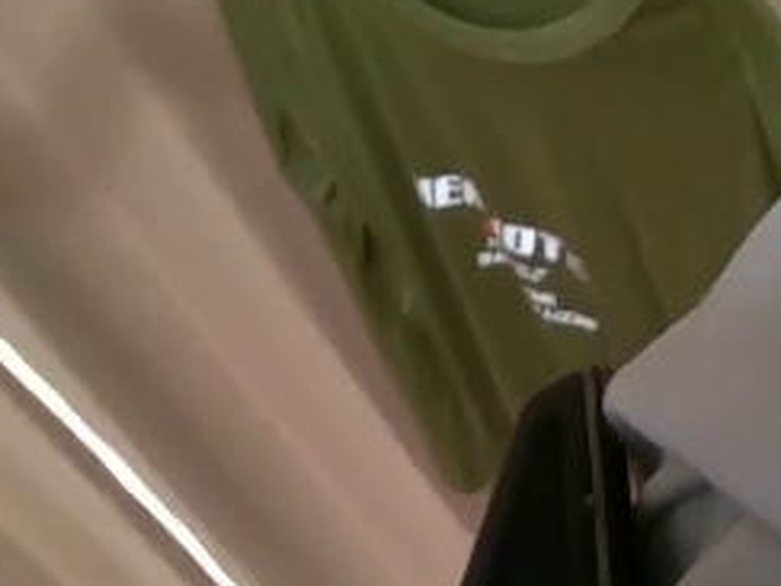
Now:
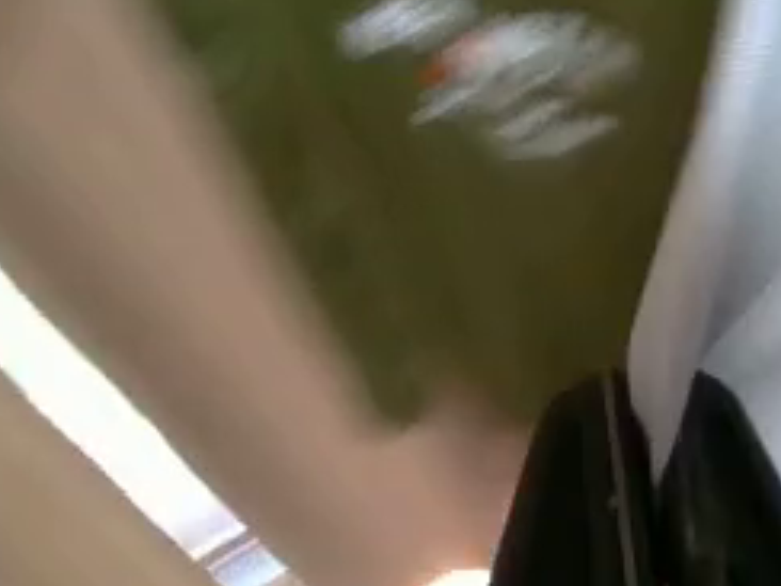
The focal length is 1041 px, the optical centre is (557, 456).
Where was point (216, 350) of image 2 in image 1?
[274, 445]
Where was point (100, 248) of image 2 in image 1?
[175, 353]
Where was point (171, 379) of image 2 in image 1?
[232, 470]
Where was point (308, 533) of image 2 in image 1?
out of view
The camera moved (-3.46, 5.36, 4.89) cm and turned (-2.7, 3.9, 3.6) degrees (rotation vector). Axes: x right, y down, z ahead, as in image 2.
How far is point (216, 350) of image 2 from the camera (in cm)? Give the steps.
In image 1: (274, 445)
Lens distortion: small
Without the rotation = (274, 445) rotated by (2.7, -3.9, -3.6) degrees = (194, 416)
Shift in y = 416 - 350 = 66 px
Pixels from centre = 416 - 456 = -40 px
Depth = (focal length * move down - pixels from centre * move ahead) / shift = (1041 * 5.36 - (-40) * 4.89) / 66 = (5579.76 - (-195.6)) / 66 = 5775.36 / 66 = 87.5 cm
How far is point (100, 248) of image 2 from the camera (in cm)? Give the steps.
In image 1: (175, 353)
Lens distortion: small
Without the rotation = (175, 353) rotated by (2.7, -3.9, -3.6) degrees = (83, 327)
Shift in y = 327 - 248 = 79 px
Pixels from centre = 327 - 456 = -129 px
Depth = (focal length * move down - pixels from centre * move ahead) / shift = (1041 * 5.36 - (-129) * 4.89) / 79 = (5579.76 - (-630.81)) / 79 = 6210.57 / 79 = 78.6 cm
